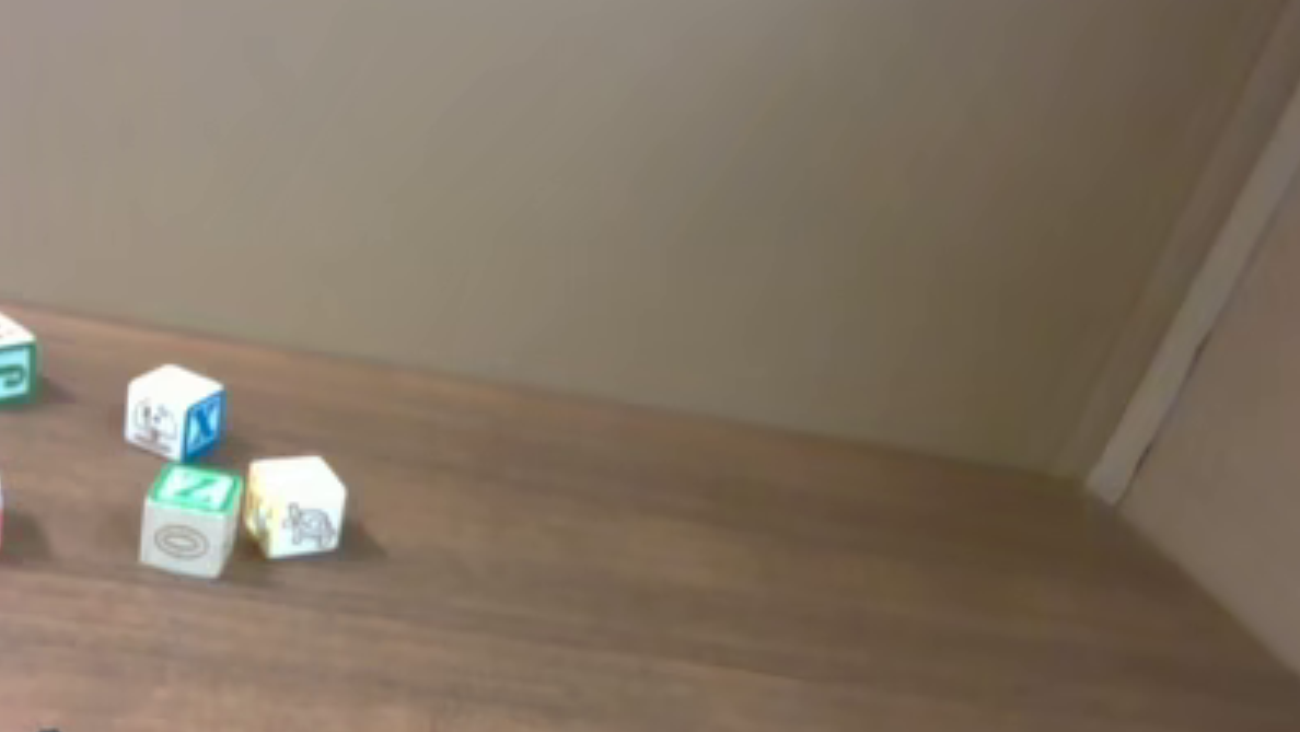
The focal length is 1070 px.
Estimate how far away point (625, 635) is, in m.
0.446
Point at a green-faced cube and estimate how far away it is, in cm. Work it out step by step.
Position in the image: (195, 497)
Edge pixels: (179, 574), (200, 471)
Size in pixels = sqrt((200 - 179)**2 + (574 - 471)**2) = 105 px
Real size ~ 4.0 cm
Depth = focal length * real size / size in pixels = 1070 * 4.0 / 105 = 40.8 cm
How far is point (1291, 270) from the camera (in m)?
0.640
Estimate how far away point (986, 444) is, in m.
0.733
